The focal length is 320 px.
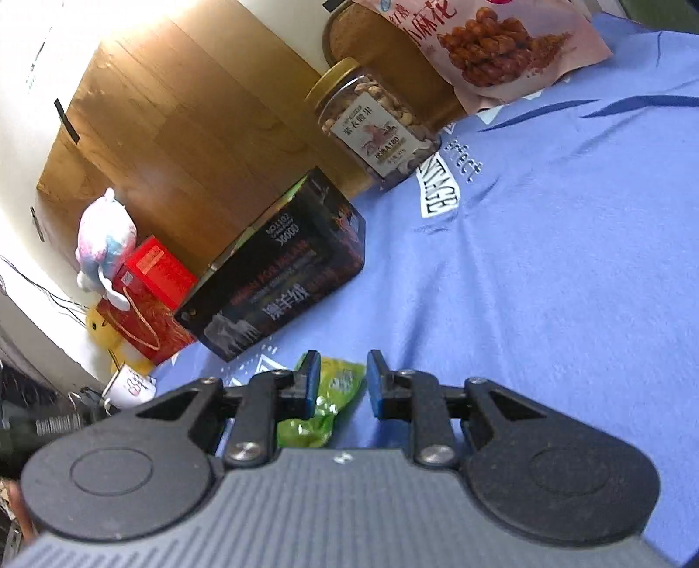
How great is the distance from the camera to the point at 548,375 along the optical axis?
3.99 inches

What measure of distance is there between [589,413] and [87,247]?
63.6 cm

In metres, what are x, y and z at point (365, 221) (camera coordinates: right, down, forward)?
(0.028, -0.067, 0.362)

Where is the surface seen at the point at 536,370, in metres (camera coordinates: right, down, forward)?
(0.076, 0.035, 0.106)

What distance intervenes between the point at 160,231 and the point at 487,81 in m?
0.60

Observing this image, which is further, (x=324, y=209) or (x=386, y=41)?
(x=386, y=41)

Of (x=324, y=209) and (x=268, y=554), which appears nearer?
(x=268, y=554)

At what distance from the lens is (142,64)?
1.187 feet

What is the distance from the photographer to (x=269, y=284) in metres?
0.28

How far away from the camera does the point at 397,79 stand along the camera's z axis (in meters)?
0.37

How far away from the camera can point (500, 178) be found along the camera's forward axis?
0.651ft

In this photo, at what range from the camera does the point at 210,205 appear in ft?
1.72

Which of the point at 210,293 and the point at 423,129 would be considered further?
the point at 423,129

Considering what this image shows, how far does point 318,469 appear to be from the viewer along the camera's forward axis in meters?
0.05

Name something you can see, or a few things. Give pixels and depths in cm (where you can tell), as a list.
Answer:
- dark box (280, 280): 28.1 cm
- clear nut jar (376, 127)

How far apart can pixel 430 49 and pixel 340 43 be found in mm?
130

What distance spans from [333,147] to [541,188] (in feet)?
1.14

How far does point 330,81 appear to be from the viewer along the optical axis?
31.9 centimetres
